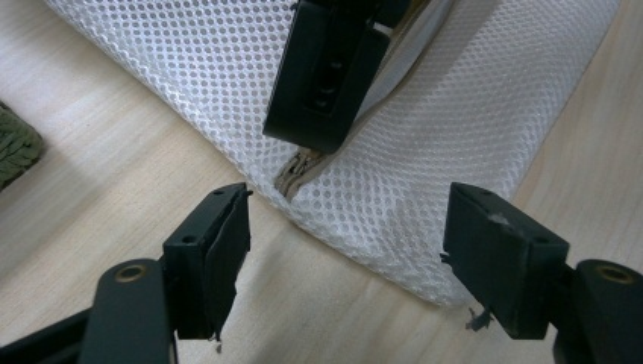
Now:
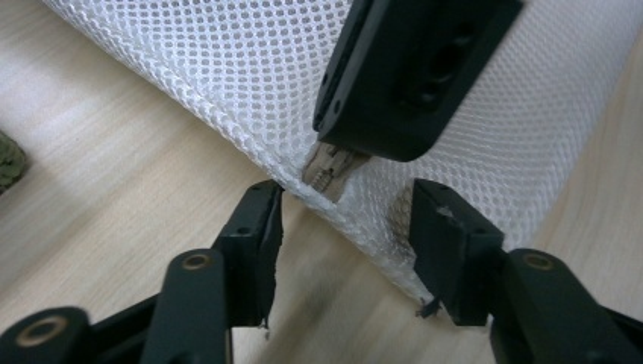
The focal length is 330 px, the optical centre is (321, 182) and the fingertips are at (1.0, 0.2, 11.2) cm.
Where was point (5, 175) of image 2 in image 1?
[25, 156]
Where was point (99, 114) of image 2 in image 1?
[107, 102]
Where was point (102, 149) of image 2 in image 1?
[110, 133]
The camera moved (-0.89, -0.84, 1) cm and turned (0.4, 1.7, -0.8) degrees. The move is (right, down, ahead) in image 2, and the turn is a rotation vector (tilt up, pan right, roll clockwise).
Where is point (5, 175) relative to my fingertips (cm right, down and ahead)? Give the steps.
In image 1: (25, 156)
Lens distortion: small
Corrected for the turn = (25, 156) rotated by (-0.4, -1.7, 0.8) degrees = (7, 153)
Disparity in y = 153 − 175 = -22 px
Pixels from centre = 153 − 182 = -29 px
Depth = (focal length × move down − pixels from centre × move ahead) ÷ disparity = (330 × (-0.84) − (-29) × 1) ÷ (-22) = (-277.2 − (-29)) ÷ (-22) = -248.2 ÷ (-22) = 11.3 cm
Right of the camera = (x − centre x) × depth ÷ focal length = (5 − 321) × 11.3 ÷ 330 = -10.8 cm
Down from the camera = (y − centre y) × depth ÷ focal length = (175 − 182) × 11.3 ÷ 330 = -0.2 cm
Offset = (right, down, depth) − fingertips = (-10.8, -0.2, 11.3) − (1.0, 0.2, 11.2) = (-11.8, -0.4, 0.1) cm
If I closed now, would that point be between the fingertips? no
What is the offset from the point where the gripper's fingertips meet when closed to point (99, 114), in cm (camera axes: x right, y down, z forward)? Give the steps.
In image 1: (107, 102)
Lens distortion: small
Corrected for the turn = (107, 102) rotated by (-0.4, -1.7, 0.8) degrees = (94, 100)
Disparity in y = 100 − 114 = -14 px
Pixels from centre = 100 − 182 = -82 px
Depth = (focal length × move down − pixels from centre × move ahead) ÷ disparity = (330 × (-0.84) − (-82) × 1) ÷ (-14) = (-277.2 − (-82)) ÷ (-14) = -195.2 ÷ (-14) = 13.9 cm
Right of the camera ≈ -9.5 cm
Down from the camera ≈ -2.9 cm
Offset = (right, down, depth) − fingertips = (-9.5, -2.9, 13.9) − (1.0, 0.2, 11.2) = (-10.5, -3.1, 2.7) cm
If I closed now, would that point be between the fingertips? no
